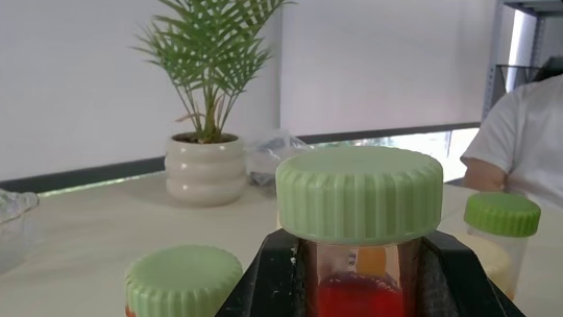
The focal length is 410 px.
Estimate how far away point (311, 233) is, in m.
0.073
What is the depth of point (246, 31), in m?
0.468
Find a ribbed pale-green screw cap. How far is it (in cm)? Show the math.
Pixel: (365, 196)
Endpoints: (277, 195), (441, 195)
Size in pixels = 441 − 277 = 164 px
Actual size ≈ 3.0 cm
Distance = focal length × actual size / size in pixels = 410 × 3.0 / 164 = 7.5 cm
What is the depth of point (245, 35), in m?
0.474
